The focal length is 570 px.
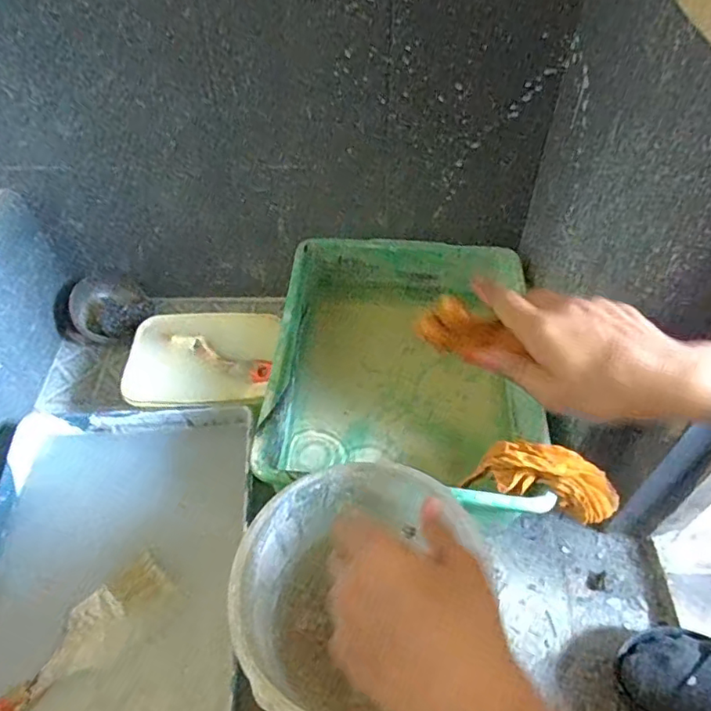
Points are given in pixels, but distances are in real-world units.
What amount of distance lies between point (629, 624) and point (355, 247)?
56.3cm

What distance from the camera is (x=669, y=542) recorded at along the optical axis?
634mm

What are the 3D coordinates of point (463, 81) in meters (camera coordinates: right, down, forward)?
(0.126, -0.319, 0.665)

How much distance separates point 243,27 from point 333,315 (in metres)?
0.37

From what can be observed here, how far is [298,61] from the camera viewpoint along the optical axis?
646mm

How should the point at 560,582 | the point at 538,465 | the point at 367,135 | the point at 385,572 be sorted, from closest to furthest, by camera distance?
1. the point at 385,572
2. the point at 538,465
3. the point at 560,582
4. the point at 367,135

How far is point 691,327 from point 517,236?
0.37m

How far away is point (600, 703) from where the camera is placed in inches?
22.13

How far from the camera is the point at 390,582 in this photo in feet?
0.97

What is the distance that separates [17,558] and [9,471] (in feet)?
0.32

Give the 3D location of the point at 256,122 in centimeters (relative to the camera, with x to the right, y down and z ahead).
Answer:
(-12.1, -28.4, 69.7)

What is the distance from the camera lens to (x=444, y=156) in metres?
0.73

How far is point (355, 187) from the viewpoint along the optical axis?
76.3cm

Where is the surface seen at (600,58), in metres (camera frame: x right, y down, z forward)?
(0.238, -0.289, 0.558)

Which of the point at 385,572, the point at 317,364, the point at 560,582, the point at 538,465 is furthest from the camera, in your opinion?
the point at 317,364

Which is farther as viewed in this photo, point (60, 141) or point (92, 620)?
point (60, 141)

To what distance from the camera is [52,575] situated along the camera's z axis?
24.93 inches

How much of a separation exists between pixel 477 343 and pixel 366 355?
0.37 meters

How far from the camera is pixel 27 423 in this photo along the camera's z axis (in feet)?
2.23

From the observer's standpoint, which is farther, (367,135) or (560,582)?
(367,135)

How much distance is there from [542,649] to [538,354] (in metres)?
0.36

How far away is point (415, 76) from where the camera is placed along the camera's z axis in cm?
65.9

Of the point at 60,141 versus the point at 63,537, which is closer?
the point at 63,537
